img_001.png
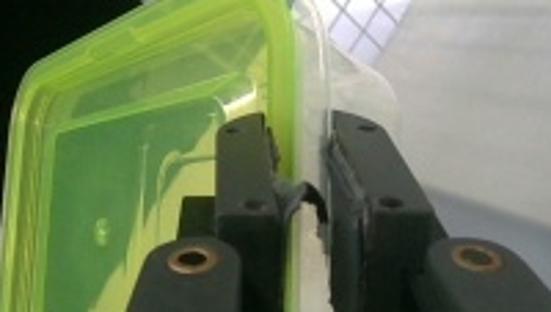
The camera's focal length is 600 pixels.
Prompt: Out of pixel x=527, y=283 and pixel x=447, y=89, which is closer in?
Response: pixel x=527, y=283

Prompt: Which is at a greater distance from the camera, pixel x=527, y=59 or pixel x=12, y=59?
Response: pixel x=12, y=59

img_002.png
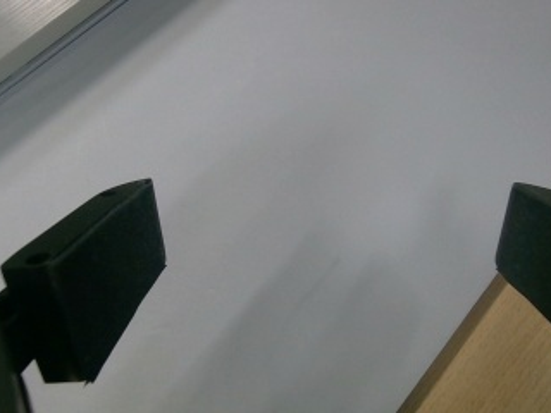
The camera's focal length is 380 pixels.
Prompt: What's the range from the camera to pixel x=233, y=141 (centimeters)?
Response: 17.0 cm

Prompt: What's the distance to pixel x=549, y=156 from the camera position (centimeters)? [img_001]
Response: 32.0 cm

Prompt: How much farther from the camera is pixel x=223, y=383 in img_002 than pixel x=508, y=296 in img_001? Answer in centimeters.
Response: 6.0 cm

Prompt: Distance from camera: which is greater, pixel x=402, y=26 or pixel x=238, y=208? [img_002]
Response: pixel x=402, y=26

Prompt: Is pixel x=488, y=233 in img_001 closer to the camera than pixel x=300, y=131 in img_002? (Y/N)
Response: N

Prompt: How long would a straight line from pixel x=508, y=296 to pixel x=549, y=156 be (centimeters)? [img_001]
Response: 28.1 cm

